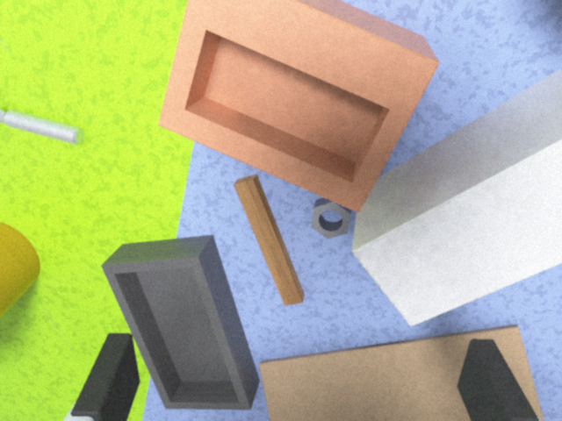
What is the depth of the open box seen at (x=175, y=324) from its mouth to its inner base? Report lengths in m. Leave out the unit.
0.015
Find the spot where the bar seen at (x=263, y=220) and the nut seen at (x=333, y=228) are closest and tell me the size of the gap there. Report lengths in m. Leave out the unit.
0.018
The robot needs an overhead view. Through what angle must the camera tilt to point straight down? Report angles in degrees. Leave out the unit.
29
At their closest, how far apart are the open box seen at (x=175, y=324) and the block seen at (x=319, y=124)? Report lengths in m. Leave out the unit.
0.069
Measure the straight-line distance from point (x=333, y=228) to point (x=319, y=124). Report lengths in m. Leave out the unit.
0.066
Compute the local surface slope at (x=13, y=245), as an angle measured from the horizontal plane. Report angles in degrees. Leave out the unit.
85
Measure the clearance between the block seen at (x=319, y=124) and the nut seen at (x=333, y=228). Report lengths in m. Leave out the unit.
0.023
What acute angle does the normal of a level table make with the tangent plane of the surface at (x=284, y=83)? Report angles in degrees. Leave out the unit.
90
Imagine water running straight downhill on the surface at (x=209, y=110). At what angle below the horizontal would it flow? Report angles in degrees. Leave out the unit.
90
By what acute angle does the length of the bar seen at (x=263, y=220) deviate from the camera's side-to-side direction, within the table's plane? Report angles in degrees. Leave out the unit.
70
